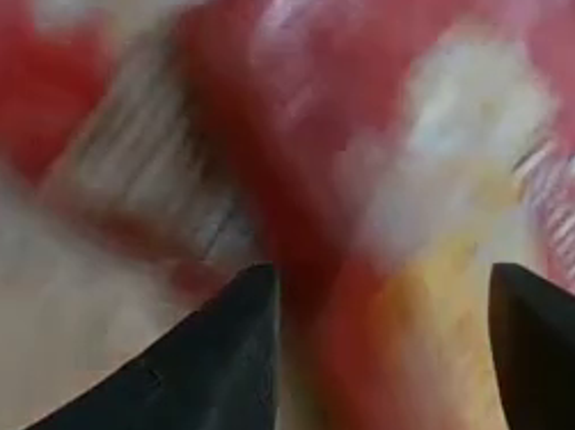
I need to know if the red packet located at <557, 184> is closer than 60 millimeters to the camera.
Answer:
No
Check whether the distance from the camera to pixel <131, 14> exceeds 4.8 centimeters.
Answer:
Yes
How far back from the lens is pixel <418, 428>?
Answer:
Approx. 11.8 centimeters
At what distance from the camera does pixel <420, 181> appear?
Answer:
Approx. 12.1 centimeters
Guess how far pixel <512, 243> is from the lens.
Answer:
Approx. 13.3 centimeters
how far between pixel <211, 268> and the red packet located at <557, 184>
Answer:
Approx. 7.2 centimeters
